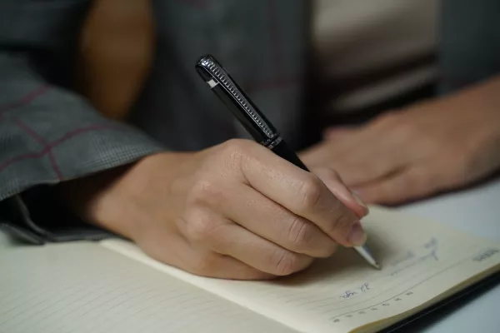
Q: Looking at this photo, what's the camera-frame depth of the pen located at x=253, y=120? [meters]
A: 0.423 m
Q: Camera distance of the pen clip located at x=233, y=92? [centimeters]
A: 41.7 cm
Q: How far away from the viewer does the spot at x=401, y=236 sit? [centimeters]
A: 47.6 cm
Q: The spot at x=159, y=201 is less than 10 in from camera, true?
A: No
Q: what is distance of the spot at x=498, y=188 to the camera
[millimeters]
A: 546 mm
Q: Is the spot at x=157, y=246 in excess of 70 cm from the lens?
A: No
